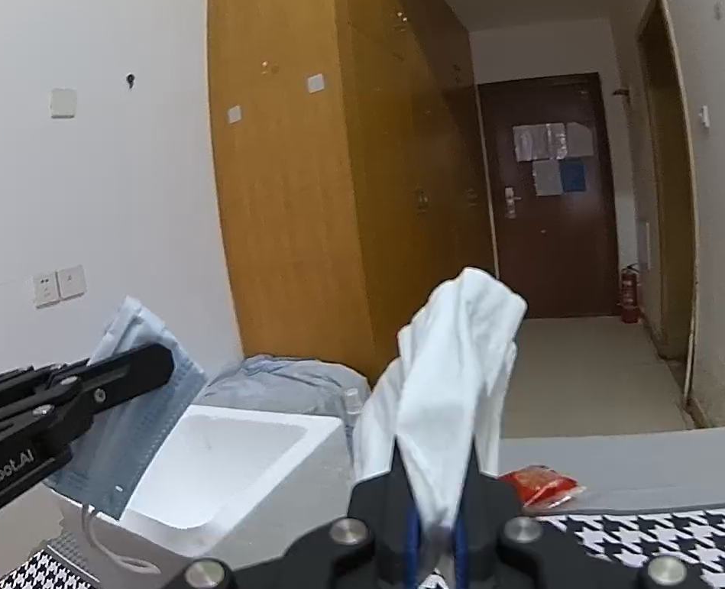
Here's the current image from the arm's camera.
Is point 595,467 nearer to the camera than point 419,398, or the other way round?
Point 419,398
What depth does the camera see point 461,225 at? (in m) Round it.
2.8 meters
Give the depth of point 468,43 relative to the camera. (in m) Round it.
3.5 meters
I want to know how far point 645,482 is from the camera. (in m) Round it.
0.4 meters
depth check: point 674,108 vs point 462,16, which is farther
Point 462,16
